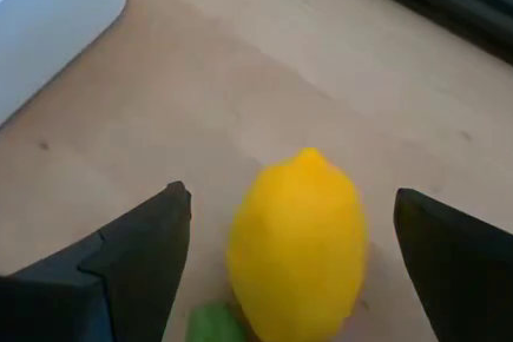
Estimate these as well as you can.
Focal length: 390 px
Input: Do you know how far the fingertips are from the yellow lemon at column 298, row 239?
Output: 15 mm.
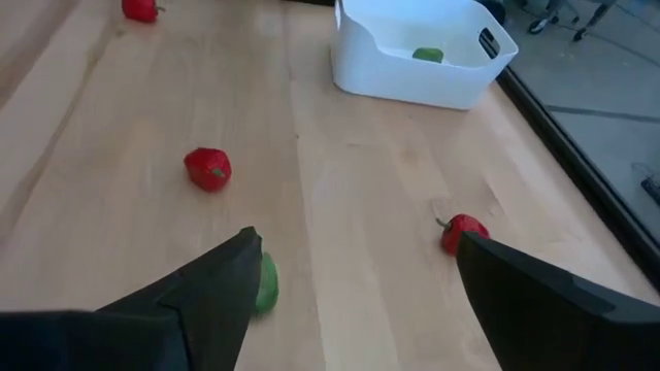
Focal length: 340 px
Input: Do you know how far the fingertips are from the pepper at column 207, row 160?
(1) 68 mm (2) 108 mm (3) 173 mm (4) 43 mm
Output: (3)
